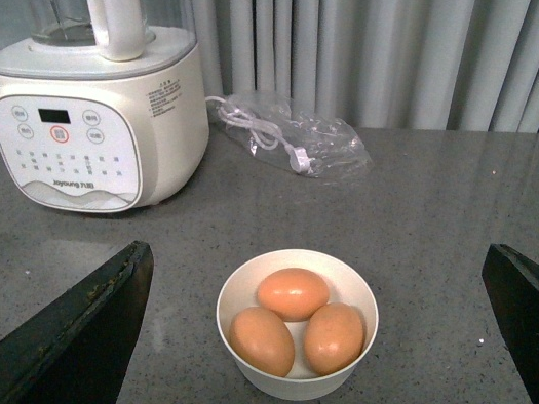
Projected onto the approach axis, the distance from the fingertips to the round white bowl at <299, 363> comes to 11.1 centimeters.
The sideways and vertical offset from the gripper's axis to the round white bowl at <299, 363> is 0.8 centimeters to the right and 21.0 centimeters down.
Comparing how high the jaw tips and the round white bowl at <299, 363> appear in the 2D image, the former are higher.
